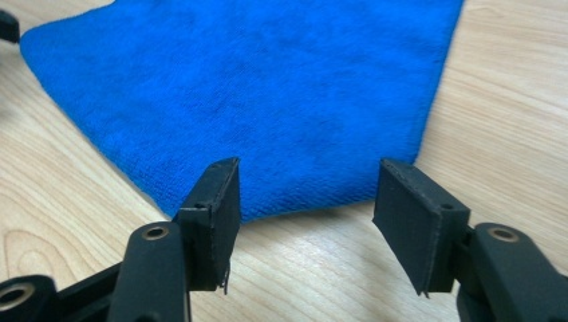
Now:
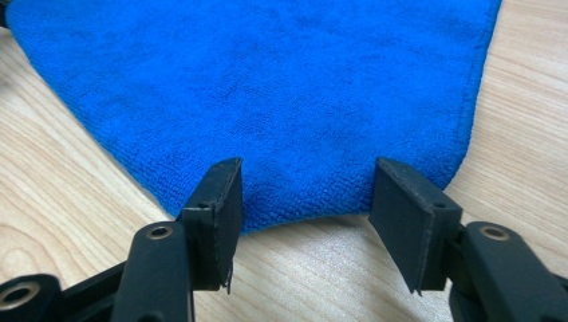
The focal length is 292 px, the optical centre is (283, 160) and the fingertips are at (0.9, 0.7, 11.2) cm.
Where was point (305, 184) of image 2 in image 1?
[281, 184]
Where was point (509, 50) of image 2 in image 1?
[464, 63]
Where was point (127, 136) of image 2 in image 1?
[128, 147]
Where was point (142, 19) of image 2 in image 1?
[141, 44]
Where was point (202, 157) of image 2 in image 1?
[194, 163]
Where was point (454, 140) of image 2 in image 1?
[408, 142]
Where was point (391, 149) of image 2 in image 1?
[355, 154]
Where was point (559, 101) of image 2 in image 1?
[505, 107]
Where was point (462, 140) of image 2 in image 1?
[415, 142]
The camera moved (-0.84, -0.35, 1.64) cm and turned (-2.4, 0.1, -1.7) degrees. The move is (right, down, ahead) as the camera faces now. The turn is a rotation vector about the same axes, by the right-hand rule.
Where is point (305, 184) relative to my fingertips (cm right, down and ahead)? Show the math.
Match in image 1: (281, 184)
Lens distortion: small
Without the rotation = (281, 184) rotated by (2.4, -0.1, 1.7) degrees = (280, 172)
Parallax in x = 280 - 305 = -25 px
Pixels from centre = 280 - 283 = -3 px
Depth = (focal length · move right - pixels from centre · move ahead) / parallax = (292 · (-0.84) - (-3) · 1.64) / (-25) = (-245.28 - (-4.92)) / (-25) = -240.36 / (-25) = 9.6 cm
Right of the camera = (x - centre x) · depth / focal length = (305 - 283) · 9.6 / 292 = 0.7 cm
Down from the camera = (y - centre y) · depth / focal length = (184 - 160) · 9.6 / 292 = 0.8 cm
Offset = (right, down, depth) - fingertips = (0.7, 0.8, 9.6) - (0.9, 0.7, 11.2) = (-0.2, 0.1, -1.6) cm
Would closing now pinch that exact spot? yes
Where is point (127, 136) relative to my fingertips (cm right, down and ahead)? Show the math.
Match in image 1: (128, 147)
Lens distortion: small
Without the rotation = (128, 147) rotated by (2.4, -0.1, 1.7) degrees = (128, 130)
Parallax in y = 130 - 136 = -6 px, too small to triangulate
Depth ≈ 14.7 cm
Right of the camera = (x - centre x) · depth / focal length = (127 - 283) · 14.7 / 292 = -7.9 cm
Down from the camera = (y - centre y) · depth / focal length = (136 - 160) · 14.7 / 292 = -1.2 cm
Offset = (right, down, depth) - fingertips = (-7.9, -1.2, 14.7) - (0.9, 0.7, 11.2) = (-8.8, -1.9, 3.5) cm
Would closing now pinch that exact spot? no
